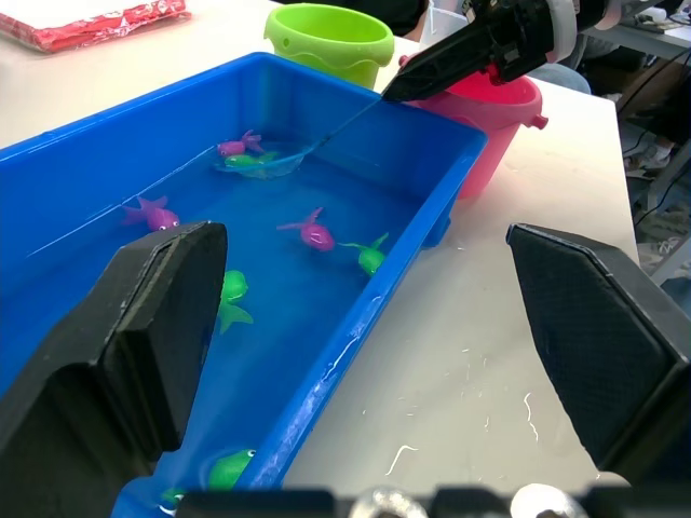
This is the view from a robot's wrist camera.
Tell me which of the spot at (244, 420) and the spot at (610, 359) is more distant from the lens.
the spot at (244, 420)
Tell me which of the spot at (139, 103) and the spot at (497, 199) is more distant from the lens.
the spot at (497, 199)
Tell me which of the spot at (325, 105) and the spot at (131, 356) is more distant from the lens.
the spot at (325, 105)
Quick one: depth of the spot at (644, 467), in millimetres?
62 mm
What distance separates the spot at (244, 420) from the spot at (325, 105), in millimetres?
231 mm
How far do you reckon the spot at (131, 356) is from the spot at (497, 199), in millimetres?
353 mm
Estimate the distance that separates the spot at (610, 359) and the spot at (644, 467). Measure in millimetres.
16 mm
